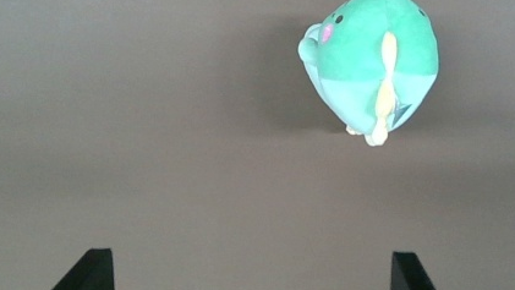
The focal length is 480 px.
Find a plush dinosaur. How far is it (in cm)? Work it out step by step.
Pixel: (371, 59)
Endpoints: (324, 102), (429, 21)
Size in the image = √((429 − 324)² + (102 − 21)²) = 133 px
Actual size ≈ 11.1 cm
Depth = focal length × actual size ÷ size in the image = 480 × 11.1 ÷ 133 = 40.1 cm
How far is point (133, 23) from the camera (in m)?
0.55
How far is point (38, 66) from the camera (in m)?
0.56
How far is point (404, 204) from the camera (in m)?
0.57
